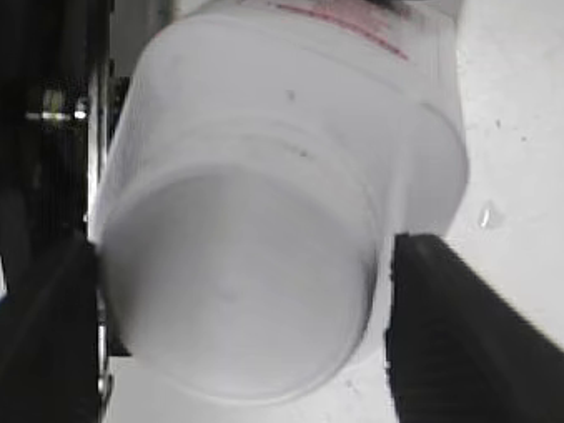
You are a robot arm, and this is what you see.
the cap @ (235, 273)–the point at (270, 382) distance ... 16 mm.
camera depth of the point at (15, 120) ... 149 mm.
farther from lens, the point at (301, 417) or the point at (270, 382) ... The point at (301, 417).
